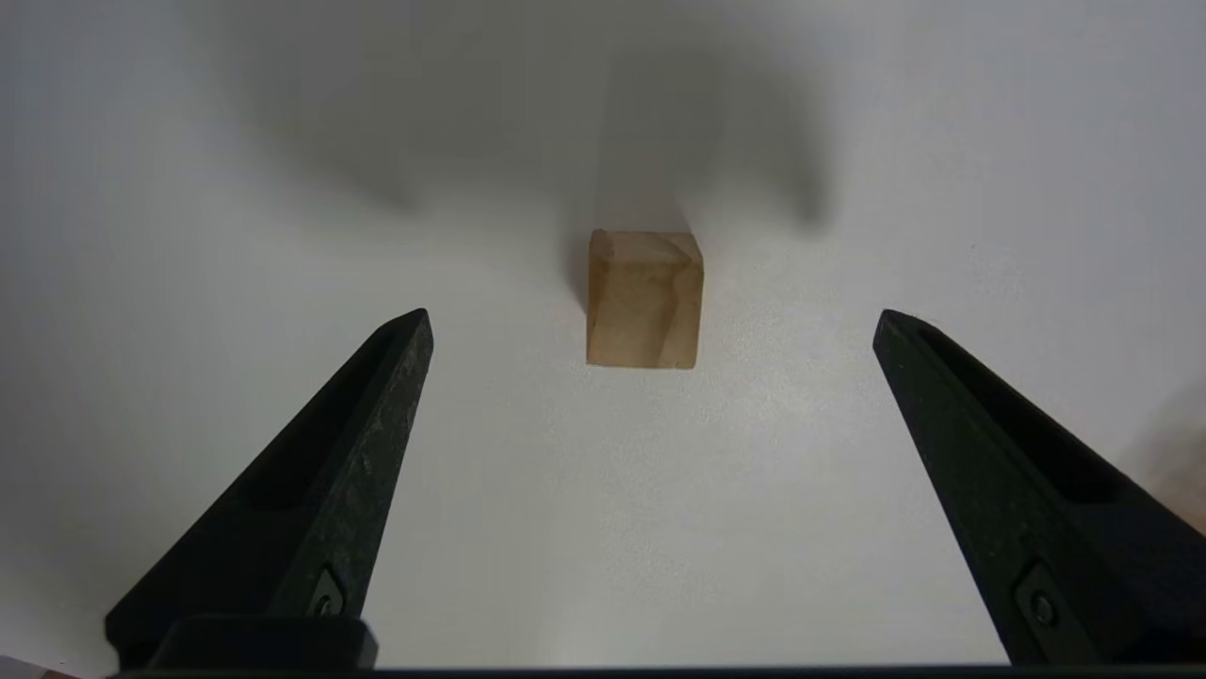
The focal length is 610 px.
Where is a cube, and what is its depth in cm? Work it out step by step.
Location: (646, 265)
Edge pixels: (589, 298), (701, 301)
Size in the image = √((701 − 589)² + (301 − 298)²) = 112 px
True size ≈ 2.5 cm
Distance = focal length × true size ÷ size in the image = 610 × 2.5 ÷ 112 = 13.6 cm
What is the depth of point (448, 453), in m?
0.185
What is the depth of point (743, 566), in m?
0.200
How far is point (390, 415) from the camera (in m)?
0.100
